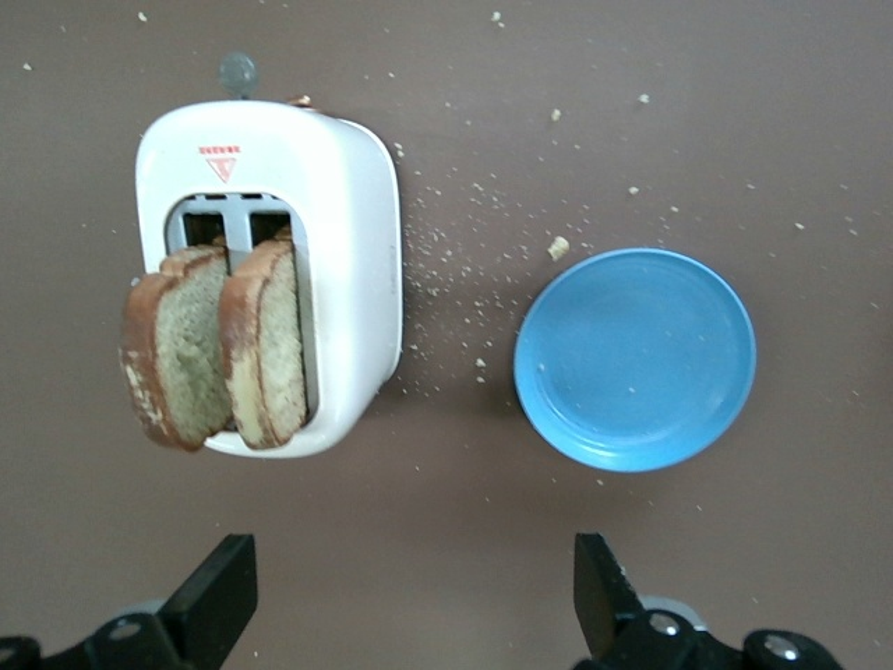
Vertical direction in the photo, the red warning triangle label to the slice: down.
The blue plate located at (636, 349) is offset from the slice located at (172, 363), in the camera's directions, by 31 centimeters right, 0 centimeters up and 18 centimeters forward.
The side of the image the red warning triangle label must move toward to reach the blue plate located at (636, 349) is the right.
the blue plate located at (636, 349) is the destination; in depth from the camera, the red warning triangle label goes farther
